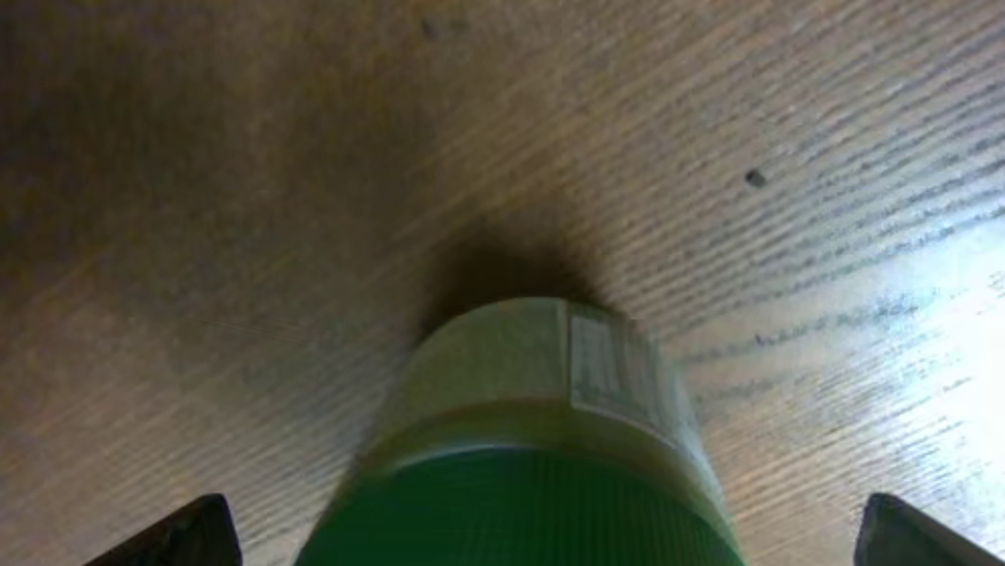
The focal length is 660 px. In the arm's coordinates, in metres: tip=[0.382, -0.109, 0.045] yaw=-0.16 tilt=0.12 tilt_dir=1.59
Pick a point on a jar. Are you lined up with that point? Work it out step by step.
Jar: pixel (538, 474)
Where the gripper would land: (558, 372)
Error right in the picture ~ -0.002 m
Error up in the picture ~ 0.016 m (measured parallel to the ground, though from here the point appears below the landing spot)
Picture right, in the arm's axes = (cos(yaw), sin(yaw)) = (cos(-0.16), sin(-0.16)) = (0.987, -0.159)
Picture up, in the arm's axes = (-sin(yaw), cos(yaw)) = (0.159, 0.987)
Move = error right * picture right + error up * picture up = -0.002 * (0.987, -0.159) + 0.016 * (0.159, 0.987) = (0.001, 0.016) m
New position = tip + move = (0.382, -0.109) + (0.001, 0.016) = (0.383, -0.093) m
Distance to move = sqrt(0.001**2 + 0.016**2) = 0.016 m
Lined up (within 0.02 m)? 0.016 < 0.02, so yes
